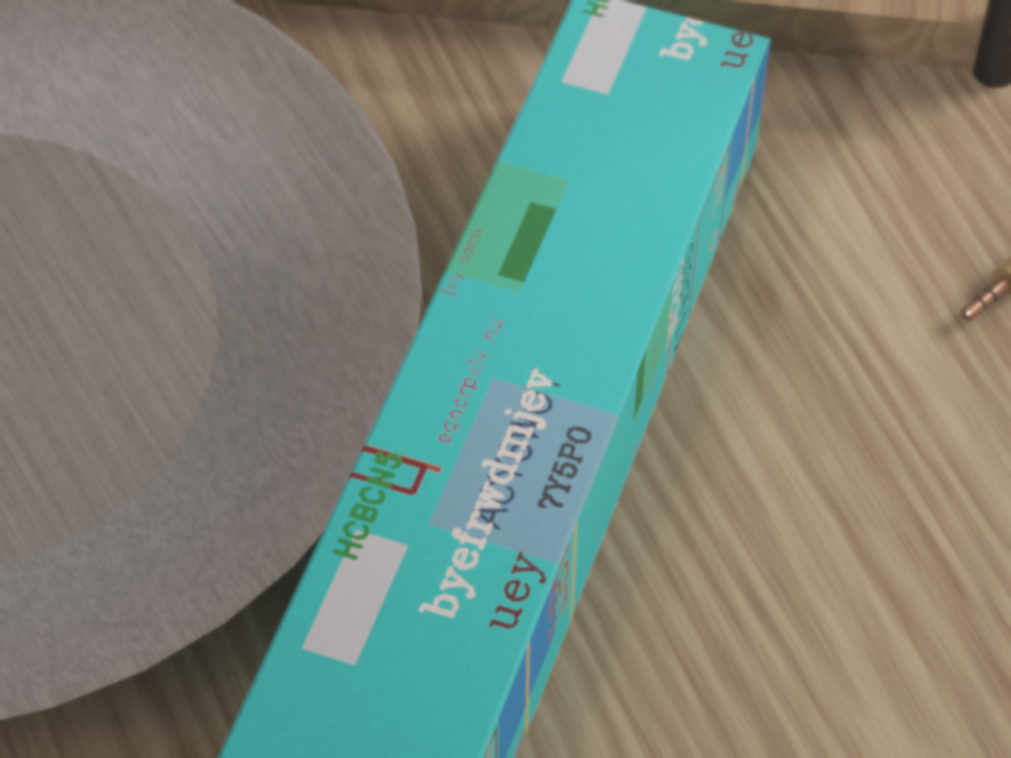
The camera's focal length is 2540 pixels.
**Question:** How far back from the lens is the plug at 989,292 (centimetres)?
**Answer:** Roughly 56.0 cm.

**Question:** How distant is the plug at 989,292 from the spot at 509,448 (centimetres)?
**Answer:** Roughly 12.7 cm.

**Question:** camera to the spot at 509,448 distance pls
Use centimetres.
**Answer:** Roughly 49.7 cm.

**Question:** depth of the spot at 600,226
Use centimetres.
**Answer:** Roughly 53.0 cm.

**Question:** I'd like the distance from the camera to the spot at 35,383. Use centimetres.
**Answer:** Roughly 54.7 cm.

